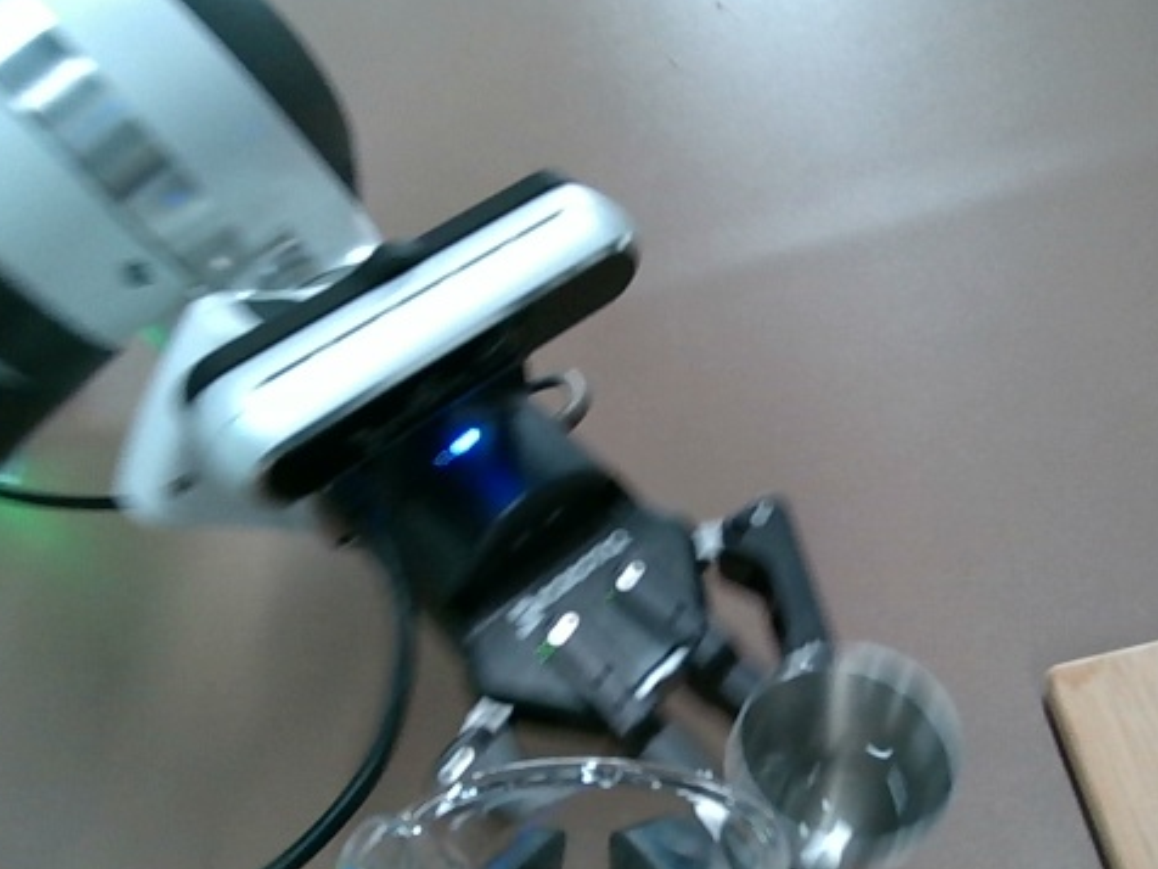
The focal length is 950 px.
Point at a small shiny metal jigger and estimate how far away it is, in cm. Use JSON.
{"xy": [845, 743], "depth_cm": 22.5}
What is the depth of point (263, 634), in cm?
48.8
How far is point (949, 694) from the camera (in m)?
0.358
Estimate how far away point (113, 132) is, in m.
0.214
